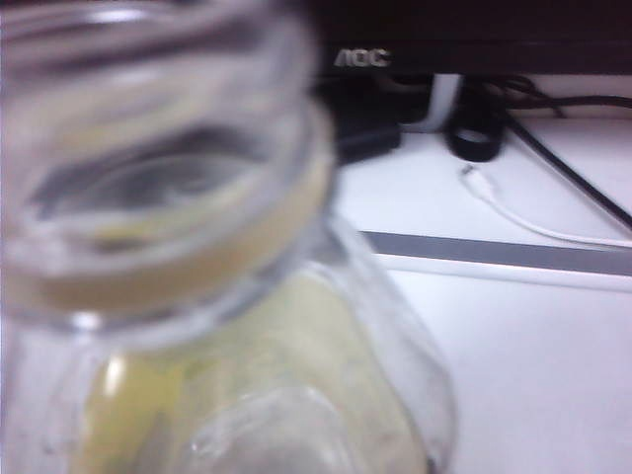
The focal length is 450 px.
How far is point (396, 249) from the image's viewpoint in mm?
244

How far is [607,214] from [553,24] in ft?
0.396

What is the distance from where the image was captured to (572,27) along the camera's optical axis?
0.610 feet

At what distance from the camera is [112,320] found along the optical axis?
0.230 meters

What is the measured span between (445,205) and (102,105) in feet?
0.753

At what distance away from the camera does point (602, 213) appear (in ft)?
0.834

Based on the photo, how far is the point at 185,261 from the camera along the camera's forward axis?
0.251 meters

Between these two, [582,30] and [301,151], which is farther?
[301,151]

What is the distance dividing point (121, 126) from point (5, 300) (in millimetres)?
127

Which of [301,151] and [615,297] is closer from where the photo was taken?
[615,297]

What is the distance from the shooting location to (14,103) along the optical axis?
29.0 centimetres

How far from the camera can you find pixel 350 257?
0.808 ft

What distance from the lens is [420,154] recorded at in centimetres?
30.5

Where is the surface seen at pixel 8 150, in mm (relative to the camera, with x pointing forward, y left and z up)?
(285, 198, 54)

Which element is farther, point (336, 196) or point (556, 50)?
point (336, 196)

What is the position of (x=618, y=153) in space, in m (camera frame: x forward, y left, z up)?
(0.292, -0.192, 0.053)

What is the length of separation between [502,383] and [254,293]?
4.91 inches
